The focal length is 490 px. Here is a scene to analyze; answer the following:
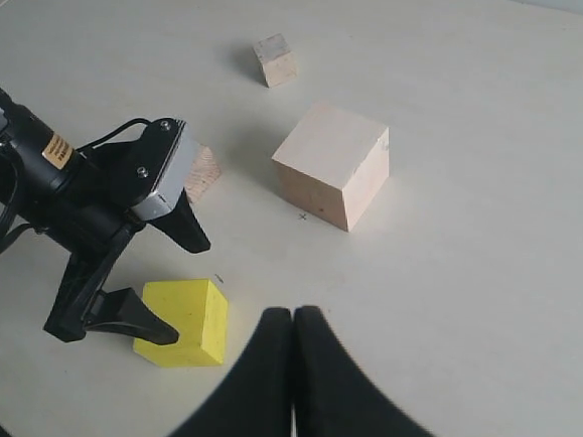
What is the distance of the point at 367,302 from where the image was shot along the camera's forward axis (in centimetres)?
46.0

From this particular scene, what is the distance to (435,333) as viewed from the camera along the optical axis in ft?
1.43

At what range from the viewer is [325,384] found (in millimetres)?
83

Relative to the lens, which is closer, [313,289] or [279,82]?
[313,289]

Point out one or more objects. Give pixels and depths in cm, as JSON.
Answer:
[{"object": "grained light-wood cube", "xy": [204, 171], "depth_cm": 53.7}]

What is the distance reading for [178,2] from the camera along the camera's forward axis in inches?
29.23

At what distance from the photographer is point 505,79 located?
0.56m

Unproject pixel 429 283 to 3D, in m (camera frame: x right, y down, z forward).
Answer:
(0.126, 0.059, 0.459)

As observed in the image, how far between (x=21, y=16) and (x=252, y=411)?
2.987 feet

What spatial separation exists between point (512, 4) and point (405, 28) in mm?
133

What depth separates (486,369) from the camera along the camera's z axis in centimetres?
41.6

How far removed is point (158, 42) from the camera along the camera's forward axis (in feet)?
2.31

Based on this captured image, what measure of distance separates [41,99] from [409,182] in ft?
1.68

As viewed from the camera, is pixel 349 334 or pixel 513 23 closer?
pixel 349 334

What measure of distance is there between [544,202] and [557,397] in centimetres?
17.9

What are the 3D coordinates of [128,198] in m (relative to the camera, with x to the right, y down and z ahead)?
(-0.101, -0.012, 0.307)

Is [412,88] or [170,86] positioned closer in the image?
[412,88]

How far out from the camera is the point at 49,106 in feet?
2.21
